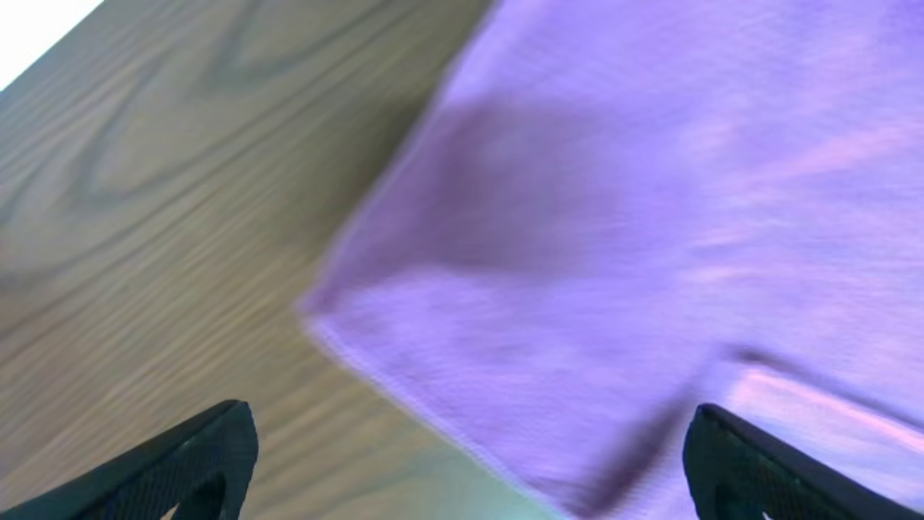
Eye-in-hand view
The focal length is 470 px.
Prompt: You're trying to reach the cloth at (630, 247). Move left or right? Reply in plain English.
Response: I'm going with right.

Prompt: How far ahead of the fingertips, in the direction they point, is the cloth? Reply in plain English.
Response: Close to 0.129 metres.

